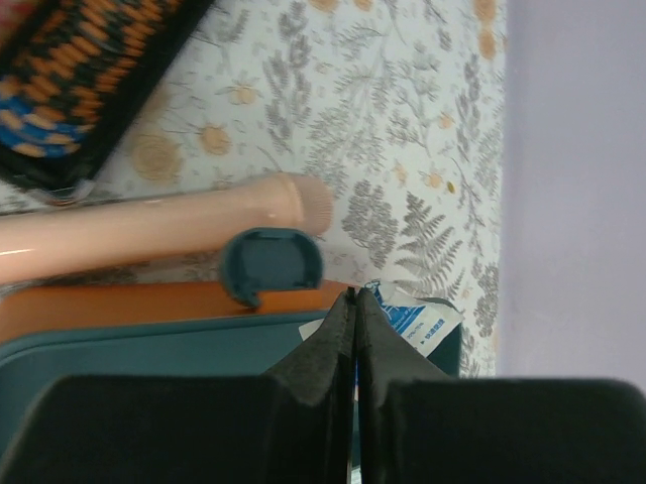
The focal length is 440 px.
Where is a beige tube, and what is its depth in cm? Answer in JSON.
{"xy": [31, 246], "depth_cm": 20.3}
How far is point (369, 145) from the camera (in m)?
0.362
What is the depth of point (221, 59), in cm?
28.1
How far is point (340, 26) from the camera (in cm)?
33.5
